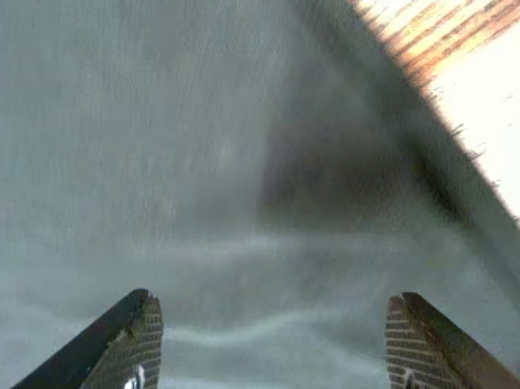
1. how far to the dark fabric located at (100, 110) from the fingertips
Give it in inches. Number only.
3.3
